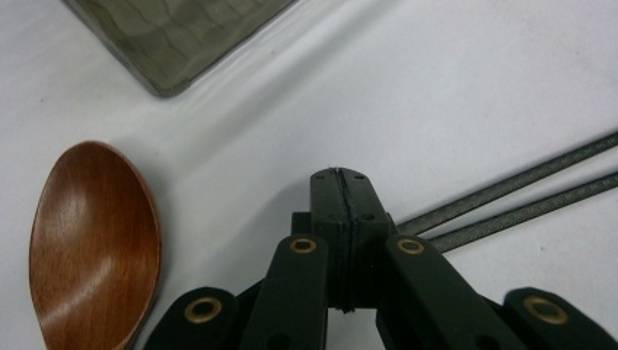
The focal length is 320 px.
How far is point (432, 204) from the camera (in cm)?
11.5
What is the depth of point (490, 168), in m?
0.118
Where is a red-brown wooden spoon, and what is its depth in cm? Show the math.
Pixel: (94, 239)
Opposite edges: (29, 245), (161, 245)
Size in pixels = 161 - 29 = 132 px
True size ≈ 4.2 cm
Distance = focal length * true size / size in pixels = 320 * 4.2 / 132 = 10.2 cm
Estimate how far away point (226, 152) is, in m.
0.123
